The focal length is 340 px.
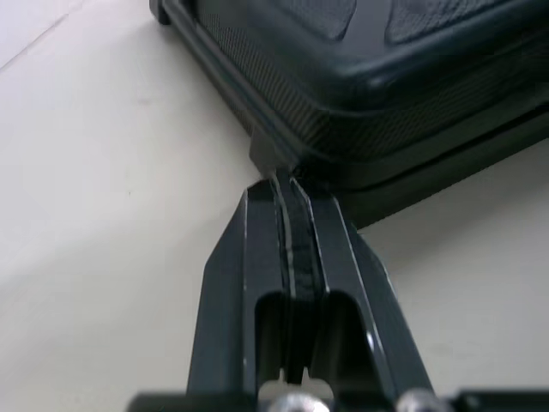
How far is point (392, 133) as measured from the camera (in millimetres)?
70

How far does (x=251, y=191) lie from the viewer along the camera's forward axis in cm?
7.5

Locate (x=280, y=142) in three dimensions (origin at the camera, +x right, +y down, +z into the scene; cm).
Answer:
(0.2, -1.6, 8.9)

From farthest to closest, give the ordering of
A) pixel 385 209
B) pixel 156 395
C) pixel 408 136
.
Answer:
pixel 385 209
pixel 408 136
pixel 156 395

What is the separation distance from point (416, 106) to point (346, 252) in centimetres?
3.2

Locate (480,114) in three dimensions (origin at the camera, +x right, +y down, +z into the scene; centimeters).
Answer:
(5.0, -2.2, 8.1)

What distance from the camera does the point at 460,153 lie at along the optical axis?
0.092m

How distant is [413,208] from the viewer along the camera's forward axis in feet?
0.349

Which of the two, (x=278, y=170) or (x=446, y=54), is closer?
(x=446, y=54)

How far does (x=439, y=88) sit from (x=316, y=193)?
0.105ft

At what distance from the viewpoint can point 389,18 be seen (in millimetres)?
71

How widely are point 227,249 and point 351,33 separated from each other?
0.050m

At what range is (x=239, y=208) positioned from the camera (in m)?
0.070

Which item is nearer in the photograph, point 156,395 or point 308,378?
point 156,395

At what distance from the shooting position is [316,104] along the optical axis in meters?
0.067

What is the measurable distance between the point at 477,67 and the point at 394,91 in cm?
2.0

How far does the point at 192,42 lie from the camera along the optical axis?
5.31 inches

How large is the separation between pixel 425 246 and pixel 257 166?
0.059 metres

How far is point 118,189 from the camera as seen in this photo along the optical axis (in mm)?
120

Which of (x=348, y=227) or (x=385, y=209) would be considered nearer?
(x=348, y=227)

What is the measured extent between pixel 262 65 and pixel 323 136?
0.088 ft

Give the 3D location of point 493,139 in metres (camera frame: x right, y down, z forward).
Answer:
(0.062, -0.018, 0.095)

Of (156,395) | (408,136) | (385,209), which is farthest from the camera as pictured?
(385,209)
